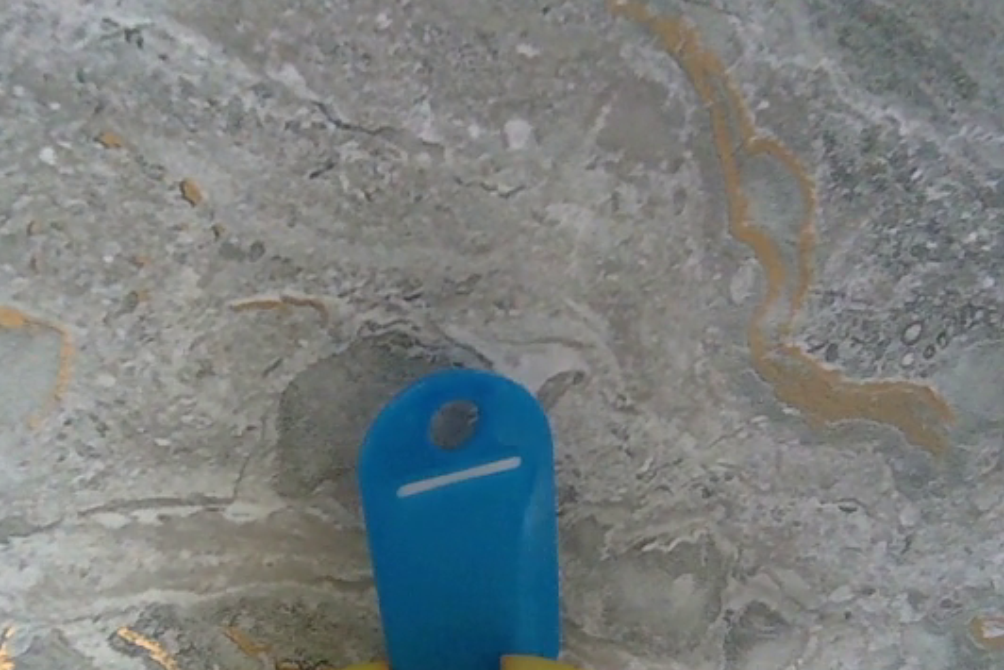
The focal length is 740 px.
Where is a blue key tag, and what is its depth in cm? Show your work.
Pixel: (457, 461)
Endpoints: (370, 556), (556, 544)
Size in pixels = √((556 - 370)² + (556 - 544)²) = 186 px
True size ≈ 2.2 cm
Distance from the camera = focal length × true size / size in pixels = 740 × 2.2 / 186 = 8.8 cm
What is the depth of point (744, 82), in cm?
8.5
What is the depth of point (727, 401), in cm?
9.3
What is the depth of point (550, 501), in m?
0.08
